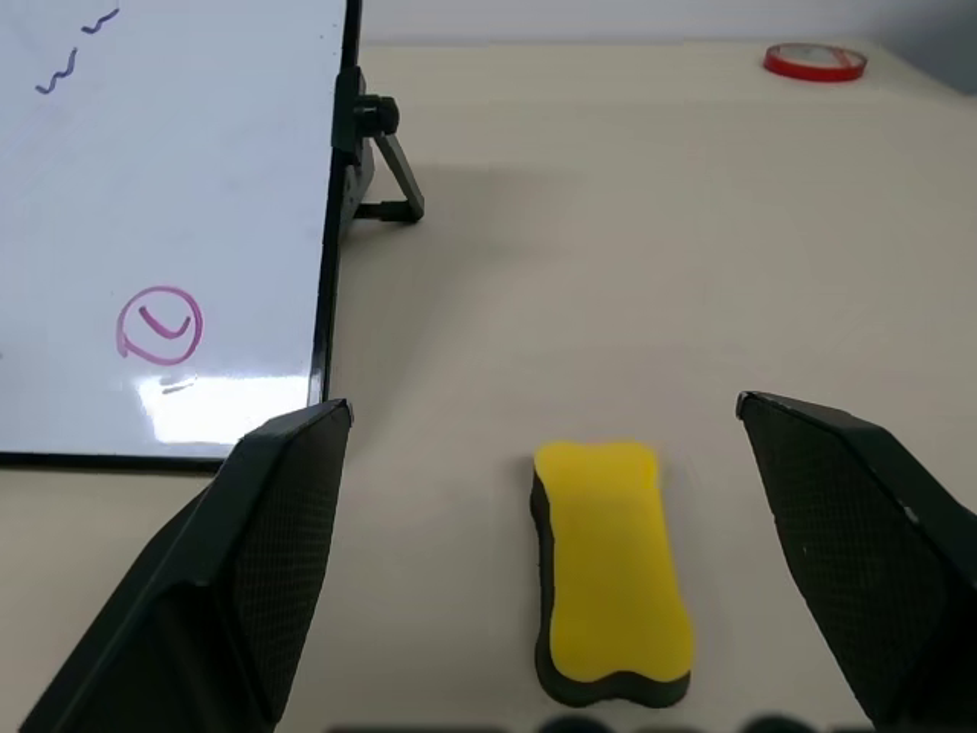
Query: Depth to the yellow eraser, please. I need it in meters. Format: JSON
Result: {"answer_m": 0.160}
Query: What does the yellow eraser measure across? I need it in meters. Format: JSON
Result: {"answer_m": 0.036}
Query: Can you estimate how long the yellow eraser is? I need it in meters. Format: JSON
Result: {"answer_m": 0.071}
